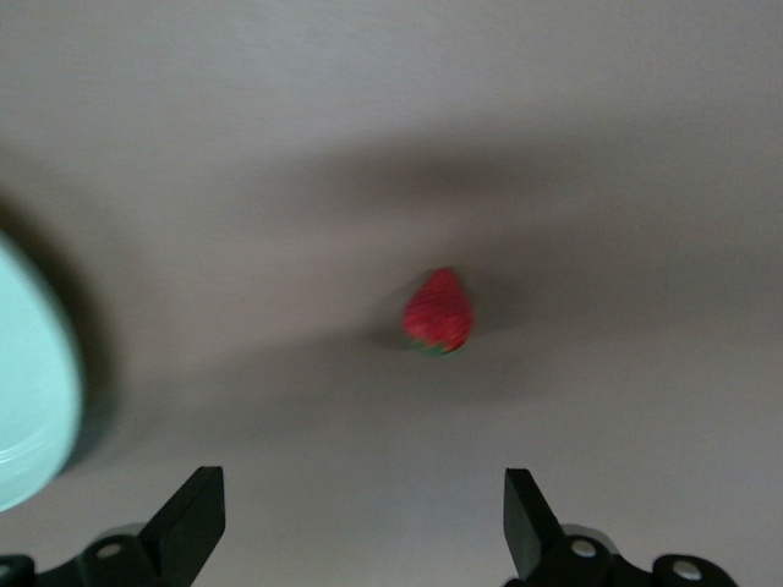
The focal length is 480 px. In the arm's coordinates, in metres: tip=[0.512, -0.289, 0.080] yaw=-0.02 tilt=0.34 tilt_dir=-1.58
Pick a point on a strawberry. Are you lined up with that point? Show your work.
Strawberry: pixel (438, 312)
Where the gripper would land: (373, 351)
Offset right in the image ≈ 0.031 m
Offset up in the image ≈ 0.031 m
Image right, in the arm's axes = (cos(yaw), sin(yaw)) = (cos(-0.02), sin(-0.02)) = (1.000, -0.020)
Image up, in the arm's axes = (-sin(yaw), cos(yaw)) = (0.020, 1.000)
Move = offset right * image right + offset up * image up = 0.031 * (1.000, -0.020) + 0.031 * (0.020, 1.000) = (0.032, 0.030) m
Target = tip + move = (0.512, -0.289) + (0.032, 0.030) = (0.544, -0.259) m
Distance to move = sqrt(0.032^2 + 0.030^2) = 0.044 m
Lined up (within 0.02 m)? 0.044 >= 0.02, so no
